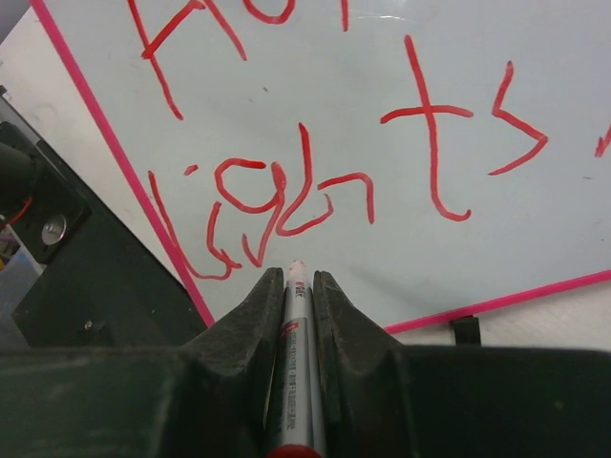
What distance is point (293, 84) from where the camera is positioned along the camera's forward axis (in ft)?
0.617

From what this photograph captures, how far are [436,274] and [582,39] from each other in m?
0.123

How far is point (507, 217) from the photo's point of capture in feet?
0.669

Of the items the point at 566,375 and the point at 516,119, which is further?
the point at 516,119

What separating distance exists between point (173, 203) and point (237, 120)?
0.058 meters

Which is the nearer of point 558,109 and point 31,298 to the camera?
point 558,109

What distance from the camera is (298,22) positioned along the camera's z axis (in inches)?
6.97

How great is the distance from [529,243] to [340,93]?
0.397ft

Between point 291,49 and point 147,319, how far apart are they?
23.7 centimetres

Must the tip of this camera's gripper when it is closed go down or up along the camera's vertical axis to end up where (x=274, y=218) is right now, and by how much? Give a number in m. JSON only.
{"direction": "up", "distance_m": 0.024}

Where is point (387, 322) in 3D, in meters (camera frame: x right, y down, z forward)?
(0.046, 0.053, 0.235)

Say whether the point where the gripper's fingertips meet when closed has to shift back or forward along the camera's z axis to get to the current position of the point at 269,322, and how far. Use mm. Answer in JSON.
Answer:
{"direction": "back", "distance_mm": 55}

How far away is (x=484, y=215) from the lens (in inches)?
8.05

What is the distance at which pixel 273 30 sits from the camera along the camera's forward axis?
17.9 centimetres

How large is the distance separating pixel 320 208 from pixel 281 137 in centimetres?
4.1

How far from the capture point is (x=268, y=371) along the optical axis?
0.079 metres

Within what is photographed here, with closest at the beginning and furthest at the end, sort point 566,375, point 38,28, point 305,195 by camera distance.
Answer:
point 566,375 < point 305,195 < point 38,28

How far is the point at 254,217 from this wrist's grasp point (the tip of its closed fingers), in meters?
0.077

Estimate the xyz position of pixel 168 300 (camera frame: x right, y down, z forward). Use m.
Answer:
(-0.106, 0.055, 0.322)

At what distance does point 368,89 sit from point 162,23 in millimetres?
96

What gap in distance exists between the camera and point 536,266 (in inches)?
8.38

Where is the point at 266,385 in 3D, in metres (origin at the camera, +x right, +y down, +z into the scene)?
(-0.007, 0.029, 0.076)

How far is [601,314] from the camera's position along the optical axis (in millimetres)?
221

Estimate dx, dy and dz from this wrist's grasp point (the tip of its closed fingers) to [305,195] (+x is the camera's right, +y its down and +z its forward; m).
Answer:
(0.002, -0.035, 0.061)

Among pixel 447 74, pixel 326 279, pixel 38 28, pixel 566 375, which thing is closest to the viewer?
pixel 566 375

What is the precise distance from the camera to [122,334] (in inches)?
12.88
